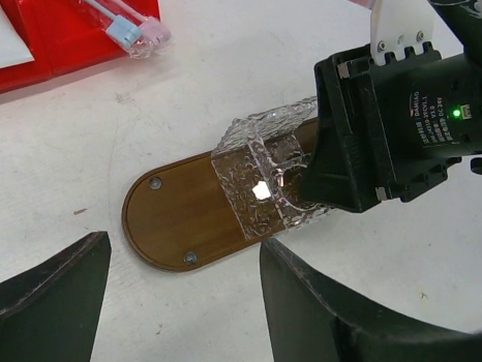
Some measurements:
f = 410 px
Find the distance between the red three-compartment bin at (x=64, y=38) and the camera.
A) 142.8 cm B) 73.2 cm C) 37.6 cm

C)

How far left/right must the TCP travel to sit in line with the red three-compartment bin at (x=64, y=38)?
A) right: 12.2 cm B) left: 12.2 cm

B)

